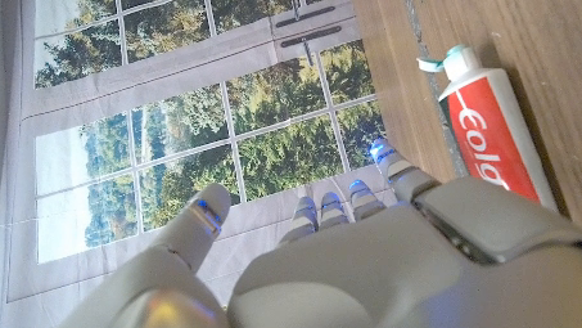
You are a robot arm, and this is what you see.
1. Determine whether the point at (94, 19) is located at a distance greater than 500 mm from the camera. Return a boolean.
true
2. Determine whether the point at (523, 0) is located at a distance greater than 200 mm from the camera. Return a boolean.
false
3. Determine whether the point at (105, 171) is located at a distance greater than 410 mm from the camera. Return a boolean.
true
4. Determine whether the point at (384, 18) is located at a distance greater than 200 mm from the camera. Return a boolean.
true
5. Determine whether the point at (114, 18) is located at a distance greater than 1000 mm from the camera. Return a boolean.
false
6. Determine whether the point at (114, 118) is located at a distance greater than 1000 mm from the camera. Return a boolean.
false
